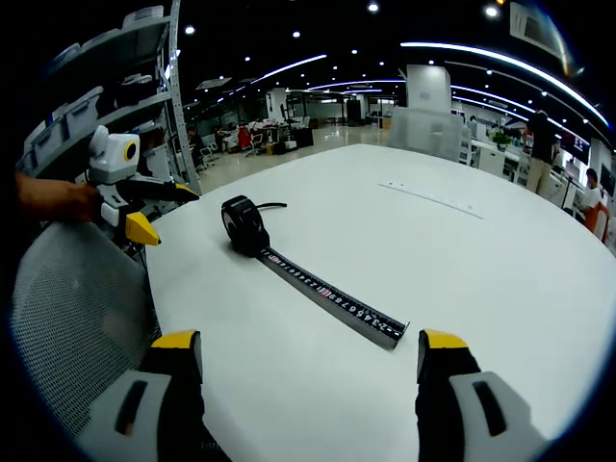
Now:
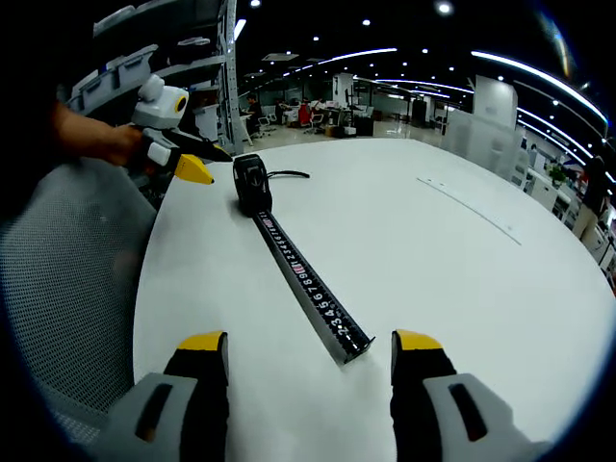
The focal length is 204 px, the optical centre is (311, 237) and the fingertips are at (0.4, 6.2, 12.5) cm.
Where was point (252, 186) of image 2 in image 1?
[250, 227]
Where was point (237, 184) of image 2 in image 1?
[229, 227]
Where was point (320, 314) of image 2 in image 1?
[361, 321]
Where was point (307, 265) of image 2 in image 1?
[331, 287]
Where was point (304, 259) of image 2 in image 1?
[326, 283]
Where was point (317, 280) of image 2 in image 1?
[345, 297]
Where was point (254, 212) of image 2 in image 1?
[256, 251]
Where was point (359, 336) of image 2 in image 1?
[396, 325]
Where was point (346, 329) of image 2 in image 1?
[385, 324]
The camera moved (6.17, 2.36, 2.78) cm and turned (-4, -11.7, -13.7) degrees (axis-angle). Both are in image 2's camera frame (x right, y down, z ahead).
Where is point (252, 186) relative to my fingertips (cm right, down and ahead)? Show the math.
Same point in image 1: (250, 227)
Lens distortion: small
Corrected for the turn = (250, 227) rotated by (4, 11.7, 13.7) degrees = (298, 204)
Disparity in x = 298 - 252 = 46 px
Pixels from centre = 298 - 311 = -13 px
Depth = (focal length * move right - pixels from centre * move ahead) / disparity = (204 * 6.17 - (-13) * 2.78) / 46 = (1258.68 - (-36.14)) / 46 = 1294.82 / 46 = 28.1 cm
Right of the camera ≈ -8.6 cm
Down from the camera ≈ -7.4 cm
Offset = (right, down, depth) - fingertips = (-8.6, -7.4, 28.1) - (0.4, 6.2, 12.5) = (-9.0, -13.6, 15.6) cm
Would closing now pinch that exact spot? no
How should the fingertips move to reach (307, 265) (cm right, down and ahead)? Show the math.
Same point in image 1: (331, 287)
Lens distortion: small
Corrected for the turn = (331, 287) rotated by (4, 11.7, 13.7) degrees = (362, 282)
Disparity in x = 362 - 307 = 55 px
Pixels from centre = 362 - 311 = 51 px
Depth = (focal length * move right - pixels from centre * move ahead) / disparity = (204 * 6.17 - 51 * 2.78) / 55 = (1258.68 - 141.78) / 55 = 1116.9 / 55 = 20.3 cm
Right of the camera = (x - centre x) * depth / focal length = (307 - 311) * 20.3 / 204 = -0.4 cm
Down from the camera = (y - centre y) * depth / focal length = (265 - 237) * 20.3 / 204 = 2.8 cm
Offset = (right, down, depth) - fingertips = (-0.4, 2.8, 20.3) - (0.4, 6.2, 12.5) = (-0.8, -3.4, 7.8) cm
Would closing now pinch that exact spot? no
